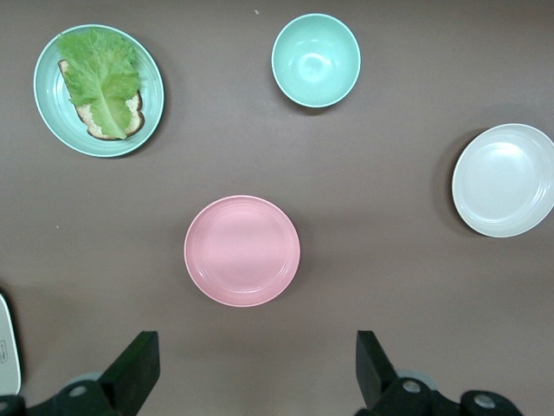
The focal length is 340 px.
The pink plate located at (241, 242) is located 43.2 centimetres from the end effector's fingertips.
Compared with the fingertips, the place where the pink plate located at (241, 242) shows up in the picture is higher.
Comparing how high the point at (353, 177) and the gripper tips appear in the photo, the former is higher.
